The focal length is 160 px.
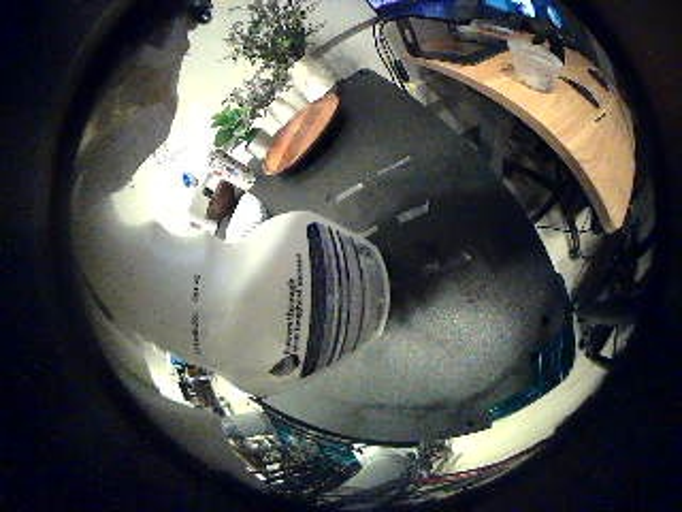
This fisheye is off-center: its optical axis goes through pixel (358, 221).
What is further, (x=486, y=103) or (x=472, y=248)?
(x=486, y=103)

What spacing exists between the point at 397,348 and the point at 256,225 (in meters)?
0.315

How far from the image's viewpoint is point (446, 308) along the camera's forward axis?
125mm

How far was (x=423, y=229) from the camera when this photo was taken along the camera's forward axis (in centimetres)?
16.4

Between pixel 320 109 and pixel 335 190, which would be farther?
pixel 320 109

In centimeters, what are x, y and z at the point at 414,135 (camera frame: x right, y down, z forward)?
(7.6, -12.0, 21.5)

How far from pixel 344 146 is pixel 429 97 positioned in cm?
64.5

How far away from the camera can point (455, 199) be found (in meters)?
0.157

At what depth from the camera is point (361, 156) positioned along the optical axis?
252 mm

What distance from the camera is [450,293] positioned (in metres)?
0.129

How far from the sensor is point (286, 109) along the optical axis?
0.406 m

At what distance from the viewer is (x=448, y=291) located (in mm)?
130

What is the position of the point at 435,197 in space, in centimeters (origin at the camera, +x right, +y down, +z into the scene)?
(8.1, -2.2, 16.9)

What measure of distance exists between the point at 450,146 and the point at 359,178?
13.6 centimetres

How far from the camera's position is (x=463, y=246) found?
0.453 feet

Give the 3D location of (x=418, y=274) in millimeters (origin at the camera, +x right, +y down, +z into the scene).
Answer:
(56, 57, 150)

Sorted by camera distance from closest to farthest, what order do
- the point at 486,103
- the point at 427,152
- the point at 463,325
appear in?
the point at 463,325
the point at 427,152
the point at 486,103

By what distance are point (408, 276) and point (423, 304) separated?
3.1 centimetres

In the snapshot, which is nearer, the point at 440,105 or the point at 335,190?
the point at 335,190

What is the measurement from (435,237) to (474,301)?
0.073 m

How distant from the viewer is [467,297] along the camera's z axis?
0.119m

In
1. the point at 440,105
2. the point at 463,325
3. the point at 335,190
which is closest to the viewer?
the point at 463,325

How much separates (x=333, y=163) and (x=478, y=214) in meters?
0.244
